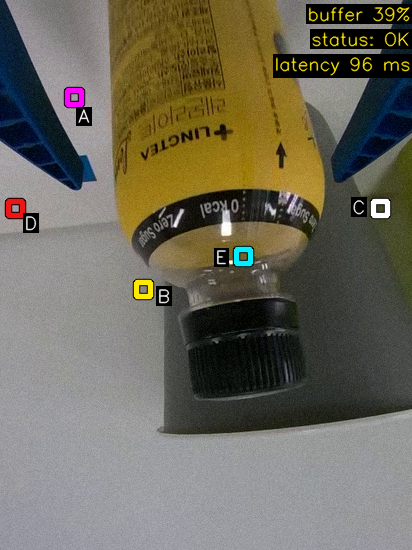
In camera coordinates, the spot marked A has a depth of 23.8 cm.
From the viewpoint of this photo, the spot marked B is 38.6 cm away.
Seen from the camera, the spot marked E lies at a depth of 8.4 cm.
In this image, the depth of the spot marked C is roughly 42.3 cm.
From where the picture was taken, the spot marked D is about 35.8 cm away.
